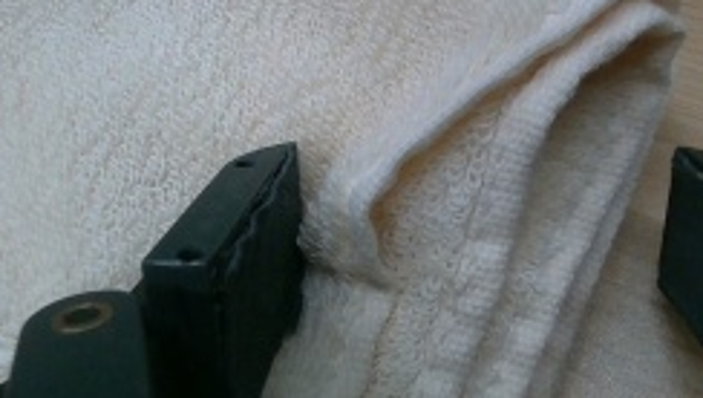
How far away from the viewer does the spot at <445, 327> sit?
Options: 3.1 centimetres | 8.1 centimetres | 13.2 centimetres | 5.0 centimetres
8.1 centimetres
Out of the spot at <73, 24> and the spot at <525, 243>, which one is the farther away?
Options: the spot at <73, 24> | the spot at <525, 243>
the spot at <73, 24>
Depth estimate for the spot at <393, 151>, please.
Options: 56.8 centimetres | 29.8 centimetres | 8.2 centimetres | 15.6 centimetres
8.2 centimetres
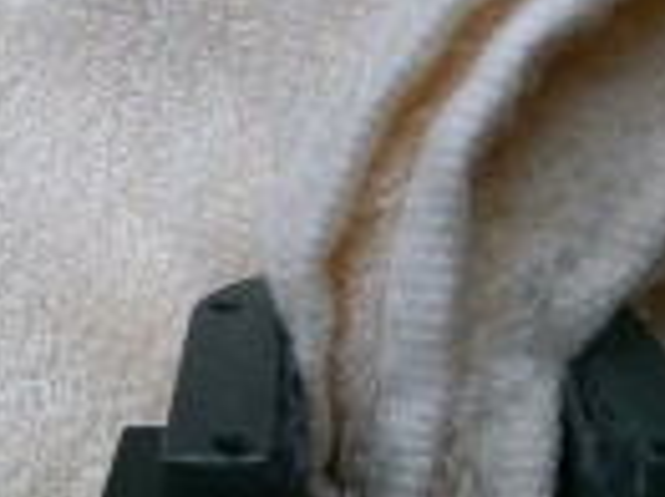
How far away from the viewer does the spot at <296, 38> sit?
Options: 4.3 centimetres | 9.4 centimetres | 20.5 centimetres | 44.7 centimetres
9.4 centimetres
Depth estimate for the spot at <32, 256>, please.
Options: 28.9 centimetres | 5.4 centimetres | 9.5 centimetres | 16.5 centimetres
9.5 centimetres
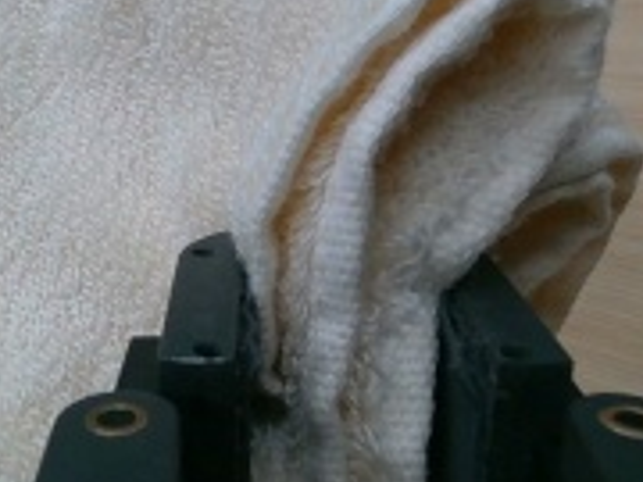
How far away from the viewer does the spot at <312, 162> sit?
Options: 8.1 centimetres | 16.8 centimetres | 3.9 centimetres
8.1 centimetres
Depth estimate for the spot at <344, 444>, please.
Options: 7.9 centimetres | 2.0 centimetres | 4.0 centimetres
7.9 centimetres
